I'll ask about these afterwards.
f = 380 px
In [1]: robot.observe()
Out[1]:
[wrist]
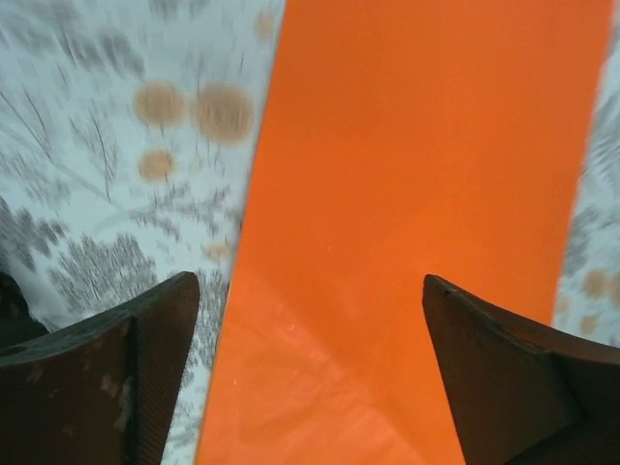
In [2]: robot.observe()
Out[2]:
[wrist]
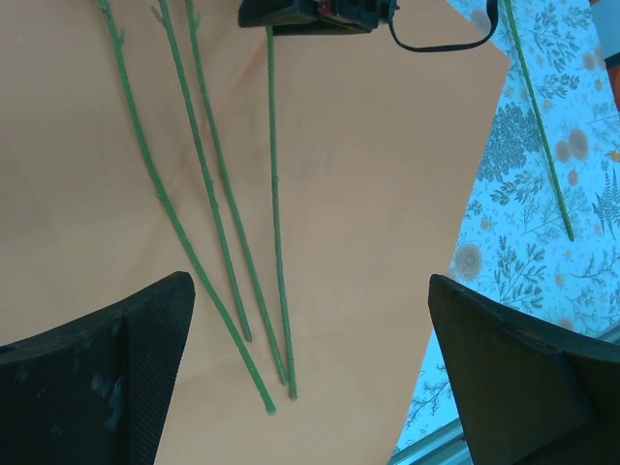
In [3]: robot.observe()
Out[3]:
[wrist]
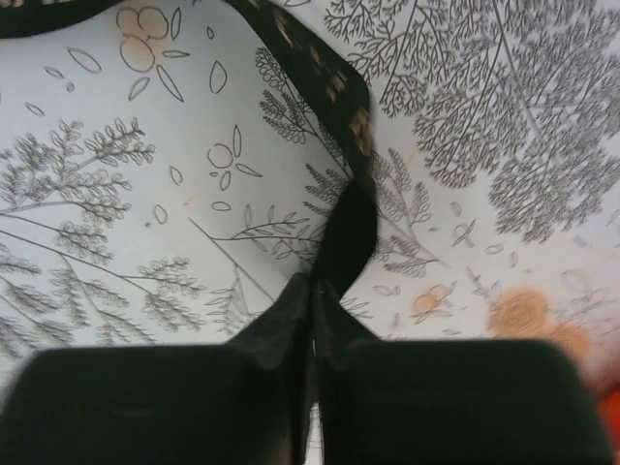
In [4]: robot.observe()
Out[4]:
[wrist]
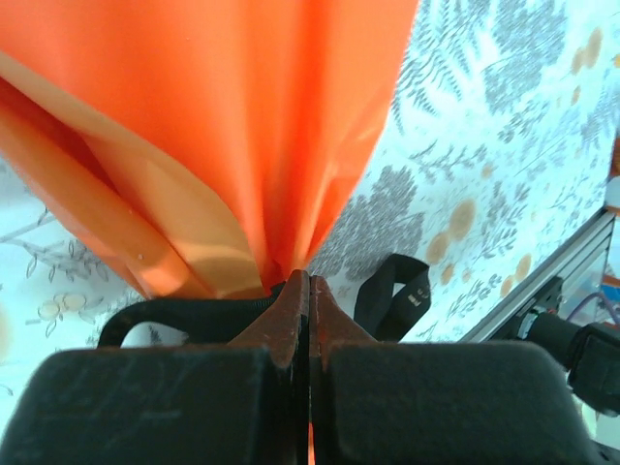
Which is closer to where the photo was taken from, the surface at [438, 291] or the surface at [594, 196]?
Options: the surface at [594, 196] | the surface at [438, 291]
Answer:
the surface at [438, 291]
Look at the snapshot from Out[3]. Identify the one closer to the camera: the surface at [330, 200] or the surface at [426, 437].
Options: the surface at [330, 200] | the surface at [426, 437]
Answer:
the surface at [426, 437]
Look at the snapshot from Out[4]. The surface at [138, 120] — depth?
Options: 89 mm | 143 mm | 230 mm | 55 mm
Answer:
143 mm
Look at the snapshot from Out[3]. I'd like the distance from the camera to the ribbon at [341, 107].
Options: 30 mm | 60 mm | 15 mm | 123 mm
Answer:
123 mm
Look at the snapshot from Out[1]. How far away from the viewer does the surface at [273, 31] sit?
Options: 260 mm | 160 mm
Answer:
260 mm
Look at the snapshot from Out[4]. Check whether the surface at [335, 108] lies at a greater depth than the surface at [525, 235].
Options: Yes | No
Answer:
No
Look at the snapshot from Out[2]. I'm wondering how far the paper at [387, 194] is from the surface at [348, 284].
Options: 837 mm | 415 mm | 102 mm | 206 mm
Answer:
102 mm
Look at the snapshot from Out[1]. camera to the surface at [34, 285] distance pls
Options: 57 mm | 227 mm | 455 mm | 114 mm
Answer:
227 mm
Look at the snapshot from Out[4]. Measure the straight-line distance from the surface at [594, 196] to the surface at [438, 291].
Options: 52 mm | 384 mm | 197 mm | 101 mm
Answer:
384 mm
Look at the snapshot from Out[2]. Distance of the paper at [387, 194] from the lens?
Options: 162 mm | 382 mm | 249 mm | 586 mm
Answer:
382 mm
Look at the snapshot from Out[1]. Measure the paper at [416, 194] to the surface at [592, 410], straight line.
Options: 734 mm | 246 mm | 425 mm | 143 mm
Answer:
246 mm
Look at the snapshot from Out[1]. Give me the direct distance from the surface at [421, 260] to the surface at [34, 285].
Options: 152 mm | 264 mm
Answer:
264 mm
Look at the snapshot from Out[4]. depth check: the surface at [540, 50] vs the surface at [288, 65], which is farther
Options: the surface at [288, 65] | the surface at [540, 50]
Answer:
the surface at [540, 50]
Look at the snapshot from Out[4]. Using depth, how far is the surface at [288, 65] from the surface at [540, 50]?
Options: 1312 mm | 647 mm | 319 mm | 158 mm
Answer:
319 mm
